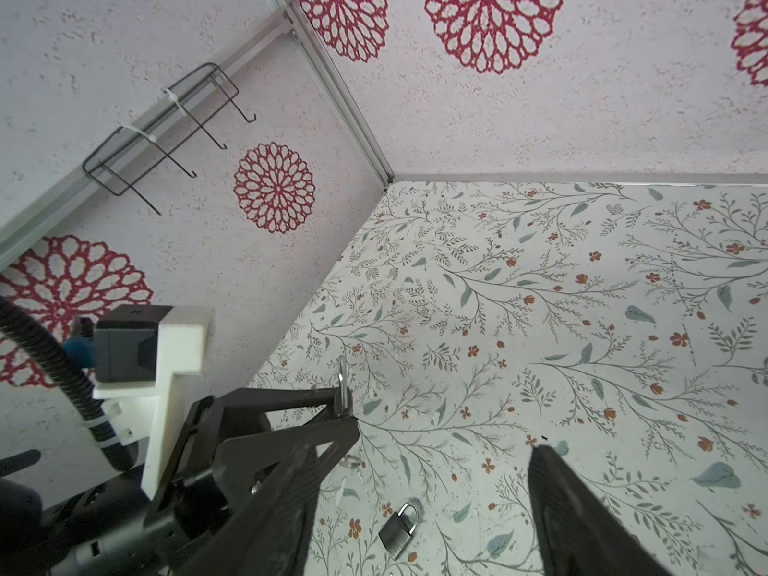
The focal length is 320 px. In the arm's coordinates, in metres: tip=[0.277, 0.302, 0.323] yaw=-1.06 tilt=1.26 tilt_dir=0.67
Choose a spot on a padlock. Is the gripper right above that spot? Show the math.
Padlock: at (396, 533)
Spot straight below the gripper: (572, 556)
Error right in the image ≈ -0.175 m
Error up in the image ≈ 0.026 m
Image right, in the arm's axes = (cos(yaw), sin(yaw)) = (cos(-1.06), sin(-1.06)) = (0.489, -0.872)
Image up, in the arm's axes = (-sin(yaw), cos(yaw)) = (0.872, 0.489)
Move = error right * image right + error up * image up = -0.175 * (0.489, -0.872) + 0.026 * (0.872, 0.489) = (-0.063, 0.165) m
New position = tip + move = (0.277, 0.302) + (-0.063, 0.165) = (0.214, 0.467) m
Length of the move = sqrt((-0.063)^2 + 0.165^2) = 0.177 m
Lined up (within 0.02 m)? 0.177 >= 0.02, so no
